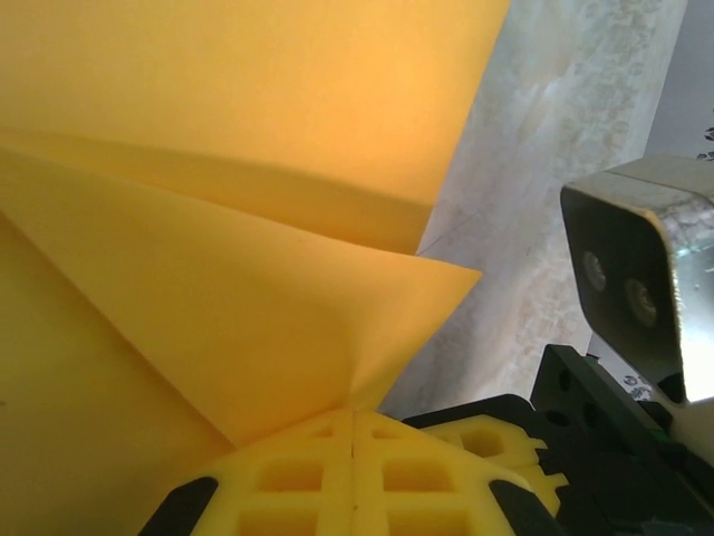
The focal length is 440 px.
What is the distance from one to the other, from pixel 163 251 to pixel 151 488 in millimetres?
41

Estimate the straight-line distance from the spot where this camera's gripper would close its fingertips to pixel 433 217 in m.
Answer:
0.061

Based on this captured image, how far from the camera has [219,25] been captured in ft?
0.197

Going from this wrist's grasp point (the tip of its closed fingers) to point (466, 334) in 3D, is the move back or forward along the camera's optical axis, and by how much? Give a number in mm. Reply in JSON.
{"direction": "forward", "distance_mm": 75}

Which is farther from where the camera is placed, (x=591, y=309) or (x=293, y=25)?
(x=591, y=309)

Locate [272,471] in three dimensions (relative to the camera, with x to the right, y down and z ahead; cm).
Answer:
(-1.2, 3.2, 7.0)

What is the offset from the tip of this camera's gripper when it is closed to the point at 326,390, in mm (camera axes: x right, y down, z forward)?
(-6, -9, 0)

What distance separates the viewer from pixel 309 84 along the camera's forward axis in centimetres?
7.5

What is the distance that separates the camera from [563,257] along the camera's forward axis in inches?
10.27

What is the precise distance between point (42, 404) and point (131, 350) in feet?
0.040

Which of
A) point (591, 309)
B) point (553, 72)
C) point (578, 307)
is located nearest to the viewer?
point (591, 309)

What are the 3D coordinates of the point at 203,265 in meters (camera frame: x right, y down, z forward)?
(-0.022, -0.001, 0.066)

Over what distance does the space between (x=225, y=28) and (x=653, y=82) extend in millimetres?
391

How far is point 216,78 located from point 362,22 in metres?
0.034

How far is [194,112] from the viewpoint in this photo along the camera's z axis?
0.200ft

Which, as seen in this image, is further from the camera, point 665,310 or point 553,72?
point 553,72

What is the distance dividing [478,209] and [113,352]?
11.7cm

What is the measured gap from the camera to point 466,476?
0.210ft

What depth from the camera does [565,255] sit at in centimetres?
26.3

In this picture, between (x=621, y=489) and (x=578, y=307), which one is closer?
(x=621, y=489)

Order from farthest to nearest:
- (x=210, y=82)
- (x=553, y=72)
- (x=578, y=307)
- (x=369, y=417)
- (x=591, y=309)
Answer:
(x=578, y=307) → (x=553, y=72) → (x=591, y=309) → (x=369, y=417) → (x=210, y=82)

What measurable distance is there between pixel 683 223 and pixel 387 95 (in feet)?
0.190

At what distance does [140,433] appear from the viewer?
6.8 cm

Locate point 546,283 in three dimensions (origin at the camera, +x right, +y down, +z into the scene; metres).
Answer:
(0.109, 0.006, 0.244)

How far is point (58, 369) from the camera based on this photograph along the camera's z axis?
56 mm

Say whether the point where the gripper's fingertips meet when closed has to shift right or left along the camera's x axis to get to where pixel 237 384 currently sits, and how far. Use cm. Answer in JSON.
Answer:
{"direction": "left", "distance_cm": 2.1}

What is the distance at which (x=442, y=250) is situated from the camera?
0.435 ft
